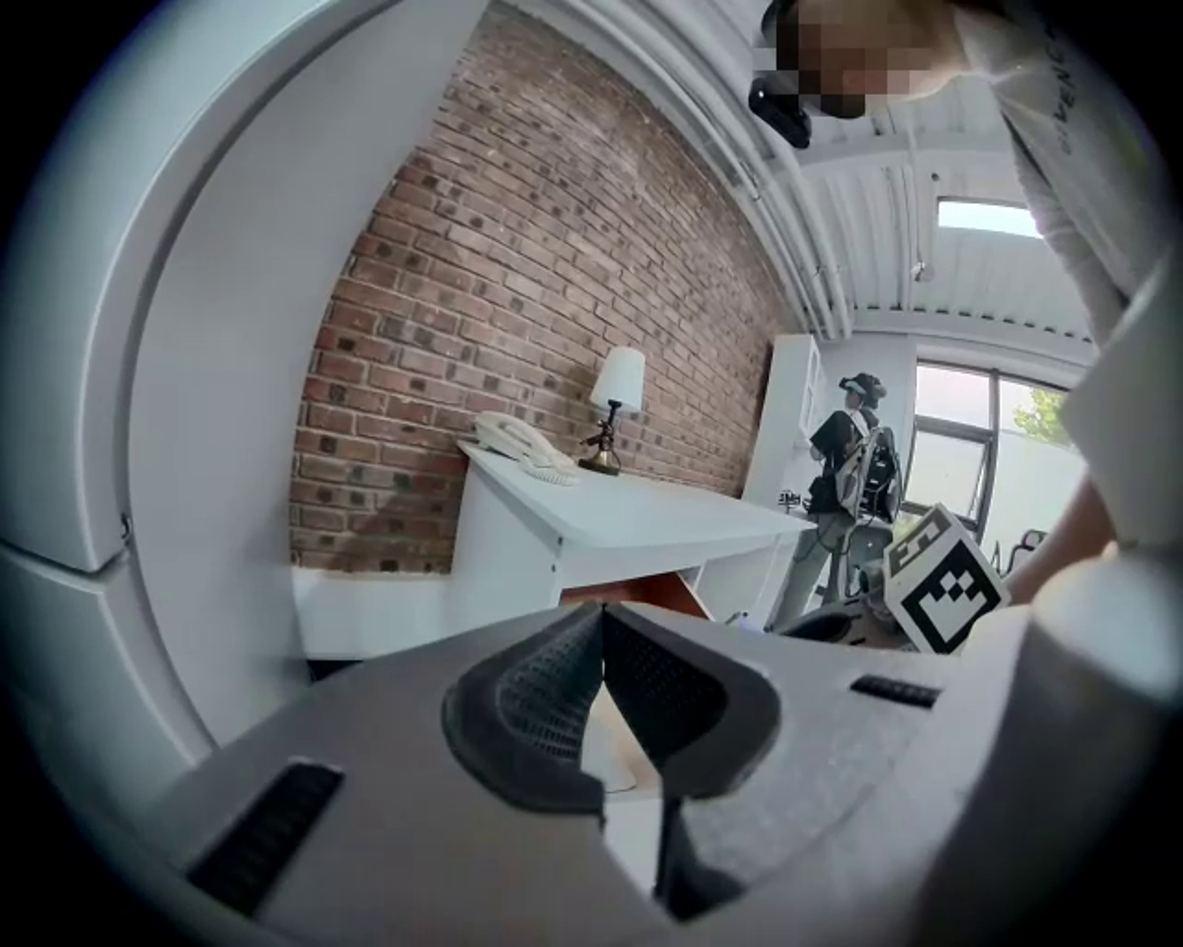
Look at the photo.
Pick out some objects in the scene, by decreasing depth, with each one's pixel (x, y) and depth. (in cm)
1. white tall cabinet: [793, 407], 151.2 cm
2. white table lamp: [620, 383], 77.3 cm
3. white corded telephone: [512, 437], 57.3 cm

